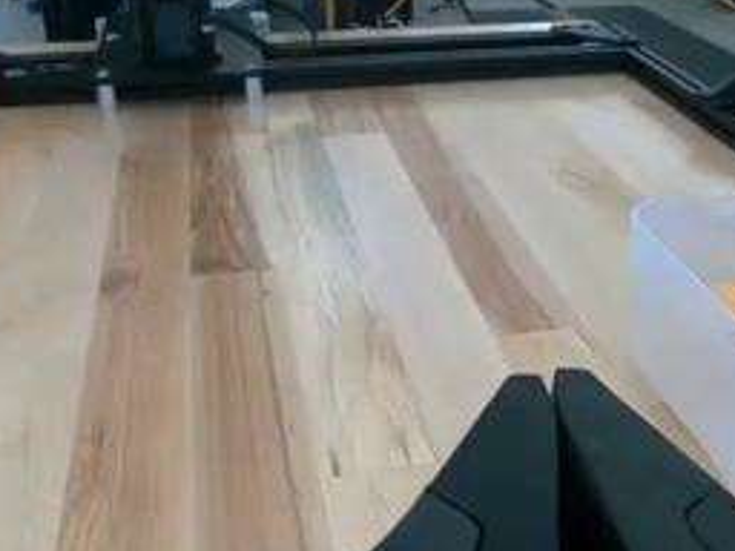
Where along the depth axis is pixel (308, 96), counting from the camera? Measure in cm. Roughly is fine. around 71 cm
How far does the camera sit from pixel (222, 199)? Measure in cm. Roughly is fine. around 55 cm
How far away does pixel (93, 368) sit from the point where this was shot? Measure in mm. around 401 mm
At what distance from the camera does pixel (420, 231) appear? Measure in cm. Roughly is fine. around 51 cm
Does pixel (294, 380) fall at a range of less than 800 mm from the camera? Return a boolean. true
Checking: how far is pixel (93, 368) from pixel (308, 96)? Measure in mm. around 365 mm
